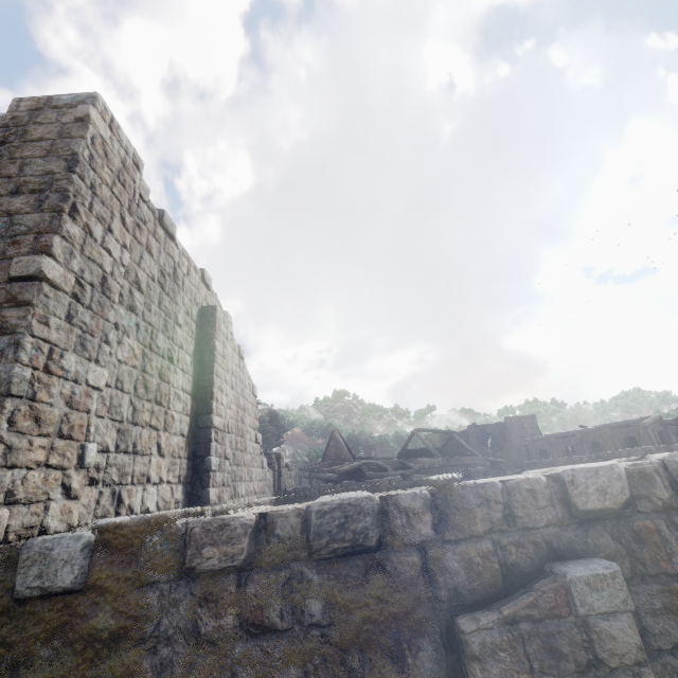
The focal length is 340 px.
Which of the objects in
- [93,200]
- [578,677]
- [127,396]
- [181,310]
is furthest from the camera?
[181,310]

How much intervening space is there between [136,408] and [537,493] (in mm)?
6026

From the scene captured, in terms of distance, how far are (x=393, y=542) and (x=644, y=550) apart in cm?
221

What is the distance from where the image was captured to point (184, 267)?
333 inches

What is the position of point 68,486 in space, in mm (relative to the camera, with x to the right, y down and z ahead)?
(-3136, 1712, 3928)

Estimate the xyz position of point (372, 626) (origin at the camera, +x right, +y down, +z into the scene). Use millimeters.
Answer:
(276, 2383, 2809)

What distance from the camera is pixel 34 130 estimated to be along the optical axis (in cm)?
479

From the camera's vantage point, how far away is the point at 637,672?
2.43 m

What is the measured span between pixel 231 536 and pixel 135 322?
4.58 meters

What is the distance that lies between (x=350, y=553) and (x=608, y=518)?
2375 millimetres

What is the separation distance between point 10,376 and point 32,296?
3.09 ft

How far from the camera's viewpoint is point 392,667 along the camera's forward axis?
271cm

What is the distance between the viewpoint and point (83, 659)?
2758mm

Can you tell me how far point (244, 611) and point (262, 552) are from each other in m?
0.45

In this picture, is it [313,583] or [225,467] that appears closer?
[313,583]

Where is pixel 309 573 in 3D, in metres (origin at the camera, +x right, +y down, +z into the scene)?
(-0.26, 2.06, 2.97)

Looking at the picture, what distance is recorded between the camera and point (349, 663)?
108 inches

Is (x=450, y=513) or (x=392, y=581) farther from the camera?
(x=450, y=513)

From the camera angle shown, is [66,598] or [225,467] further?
[225,467]

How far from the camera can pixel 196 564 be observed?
9.62 feet

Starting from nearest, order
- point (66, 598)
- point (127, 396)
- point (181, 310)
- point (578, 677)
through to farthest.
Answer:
1. point (578, 677)
2. point (66, 598)
3. point (127, 396)
4. point (181, 310)

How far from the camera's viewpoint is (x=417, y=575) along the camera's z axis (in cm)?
296

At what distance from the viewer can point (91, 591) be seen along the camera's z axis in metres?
2.93
